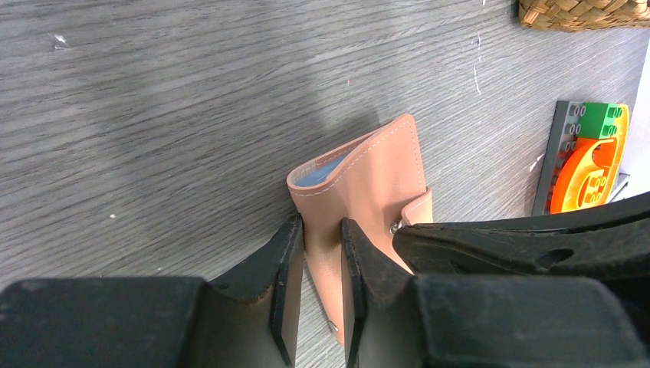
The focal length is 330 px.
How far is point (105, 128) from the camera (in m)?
0.100
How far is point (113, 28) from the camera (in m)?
0.096
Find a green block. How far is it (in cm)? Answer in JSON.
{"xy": [601, 113], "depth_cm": 29.2}
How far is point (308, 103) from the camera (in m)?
0.141
